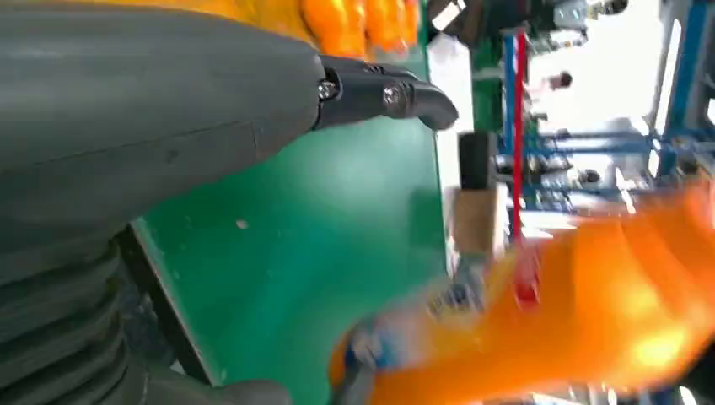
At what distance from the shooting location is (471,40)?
36.02 inches

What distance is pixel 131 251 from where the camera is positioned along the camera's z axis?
28.2 cm

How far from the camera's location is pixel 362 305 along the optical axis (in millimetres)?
648

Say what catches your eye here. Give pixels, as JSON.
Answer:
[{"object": "bottle", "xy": [582, 312]}]

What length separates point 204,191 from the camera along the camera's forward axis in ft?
1.119

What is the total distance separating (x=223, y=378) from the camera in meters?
0.366

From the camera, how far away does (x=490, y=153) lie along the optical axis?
47.92 inches

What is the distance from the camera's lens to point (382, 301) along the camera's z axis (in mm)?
731
